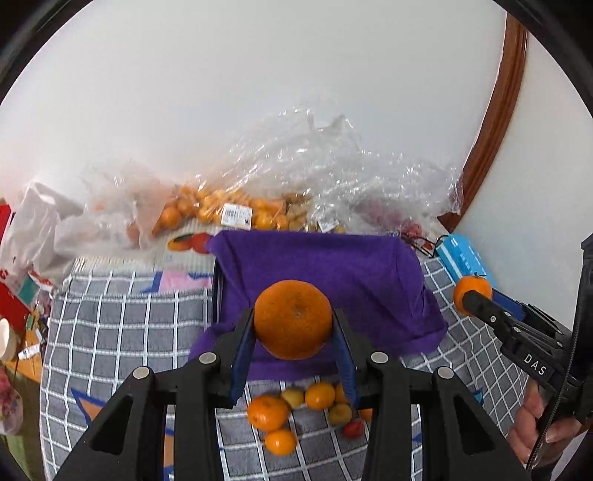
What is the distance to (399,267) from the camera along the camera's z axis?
37.7 centimetres

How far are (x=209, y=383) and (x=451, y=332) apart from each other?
40.3cm

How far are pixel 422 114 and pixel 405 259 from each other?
34.0 cm

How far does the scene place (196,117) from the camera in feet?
1.050

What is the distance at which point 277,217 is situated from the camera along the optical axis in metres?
0.390

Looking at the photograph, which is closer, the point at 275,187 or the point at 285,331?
the point at 285,331

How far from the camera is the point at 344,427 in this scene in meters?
0.200

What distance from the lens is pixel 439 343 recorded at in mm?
283

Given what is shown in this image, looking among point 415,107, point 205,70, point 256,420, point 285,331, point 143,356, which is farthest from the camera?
point 415,107

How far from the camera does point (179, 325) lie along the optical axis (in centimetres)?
25.2

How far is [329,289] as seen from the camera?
0.334 m

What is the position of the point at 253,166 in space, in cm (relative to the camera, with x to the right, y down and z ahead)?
(-6.5, -14.9, 35.1)

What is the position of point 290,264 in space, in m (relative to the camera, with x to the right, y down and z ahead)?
(-0.004, 0.011, 0.353)

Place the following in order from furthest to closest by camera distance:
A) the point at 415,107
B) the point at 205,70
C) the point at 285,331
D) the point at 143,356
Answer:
the point at 415,107 → the point at 205,70 → the point at 143,356 → the point at 285,331

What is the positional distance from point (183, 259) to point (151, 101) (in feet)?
0.950

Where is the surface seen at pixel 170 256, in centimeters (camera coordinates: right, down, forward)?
(-19.1, 0.0, 32.1)

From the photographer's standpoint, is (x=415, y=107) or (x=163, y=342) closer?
(x=163, y=342)

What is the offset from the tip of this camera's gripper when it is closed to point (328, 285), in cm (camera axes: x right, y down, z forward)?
(5.4, 0.8, 20.8)

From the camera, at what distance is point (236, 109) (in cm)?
33.0

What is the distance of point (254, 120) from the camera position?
351 millimetres

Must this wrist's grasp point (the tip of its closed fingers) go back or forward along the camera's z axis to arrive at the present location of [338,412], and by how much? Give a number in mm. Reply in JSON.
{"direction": "forward", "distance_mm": 71}

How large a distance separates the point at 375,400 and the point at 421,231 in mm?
485

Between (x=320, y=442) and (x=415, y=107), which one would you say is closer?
(x=320, y=442)

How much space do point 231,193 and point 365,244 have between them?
24.9 centimetres

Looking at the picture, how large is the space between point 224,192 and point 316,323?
324 millimetres

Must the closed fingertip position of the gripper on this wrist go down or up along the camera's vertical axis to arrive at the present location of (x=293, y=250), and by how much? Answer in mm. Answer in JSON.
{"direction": "up", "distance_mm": 45}

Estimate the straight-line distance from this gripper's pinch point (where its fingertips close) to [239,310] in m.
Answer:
0.166
